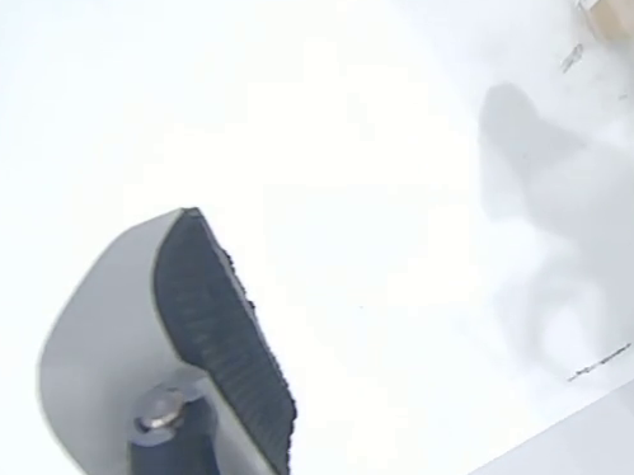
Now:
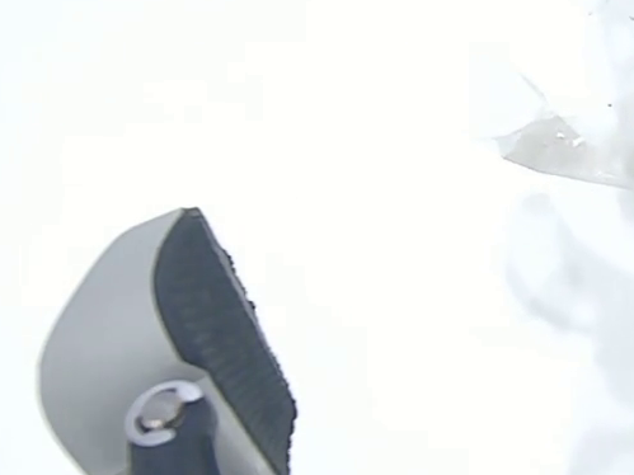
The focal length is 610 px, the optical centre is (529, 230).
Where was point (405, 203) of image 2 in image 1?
[118, 20]
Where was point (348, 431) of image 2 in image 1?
hidden
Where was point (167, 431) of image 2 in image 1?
on the gripper
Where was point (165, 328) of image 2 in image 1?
on the gripper
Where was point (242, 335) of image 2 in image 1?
on the gripper
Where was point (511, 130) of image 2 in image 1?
out of view
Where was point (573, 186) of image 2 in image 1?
out of view
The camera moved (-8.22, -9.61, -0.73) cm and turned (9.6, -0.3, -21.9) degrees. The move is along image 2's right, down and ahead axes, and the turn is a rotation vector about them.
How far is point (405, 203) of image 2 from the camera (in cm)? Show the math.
Match in image 1: (118, 20)
Lens distortion: too large to triangulate
Estimated depth ~ 28.3 cm
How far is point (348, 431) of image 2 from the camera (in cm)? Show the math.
Match in image 1: hidden, so can't triangulate
Estimated depth ~ 29.8 cm
